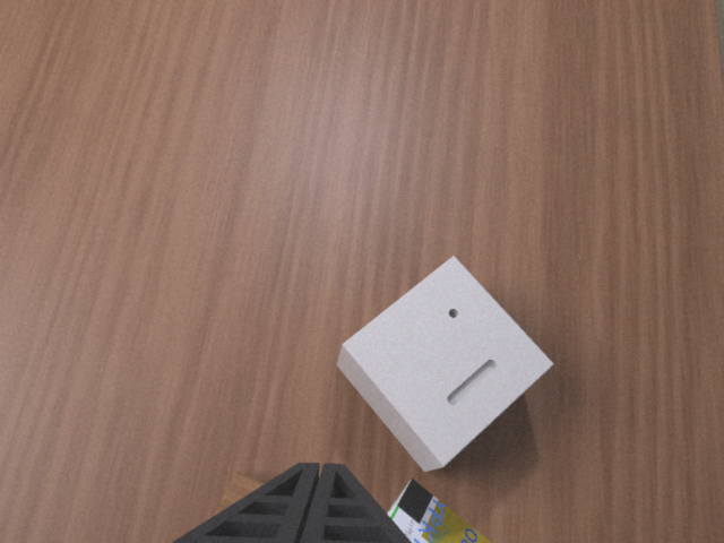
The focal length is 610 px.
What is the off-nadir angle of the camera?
21°.
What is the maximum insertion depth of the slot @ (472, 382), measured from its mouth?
0.3cm.
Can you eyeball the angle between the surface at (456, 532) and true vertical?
50°.
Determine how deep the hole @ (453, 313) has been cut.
0.5cm.
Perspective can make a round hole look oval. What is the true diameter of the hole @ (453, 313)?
0.5cm.
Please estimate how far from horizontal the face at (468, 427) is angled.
0°.
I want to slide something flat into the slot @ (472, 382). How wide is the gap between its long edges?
0.6cm.
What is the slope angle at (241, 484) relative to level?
0°.
